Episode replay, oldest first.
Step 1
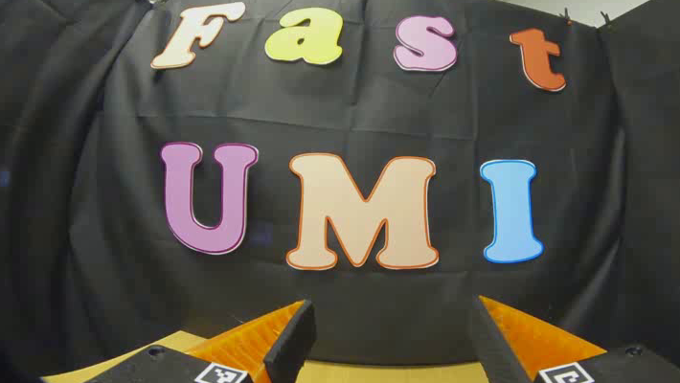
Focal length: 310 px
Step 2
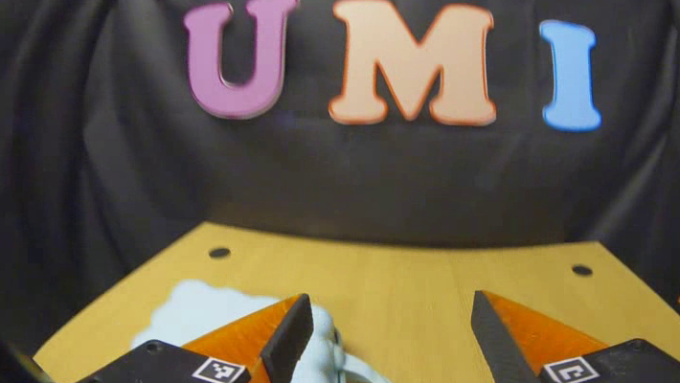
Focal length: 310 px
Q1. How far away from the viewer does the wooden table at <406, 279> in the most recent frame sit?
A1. approx. 59.0cm

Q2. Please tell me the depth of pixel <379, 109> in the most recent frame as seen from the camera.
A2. approx. 62.0cm

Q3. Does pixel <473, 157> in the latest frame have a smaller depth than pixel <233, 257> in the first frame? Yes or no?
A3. yes

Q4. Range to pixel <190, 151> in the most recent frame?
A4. approx. 75.1cm

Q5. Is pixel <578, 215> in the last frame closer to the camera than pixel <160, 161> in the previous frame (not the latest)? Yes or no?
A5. yes

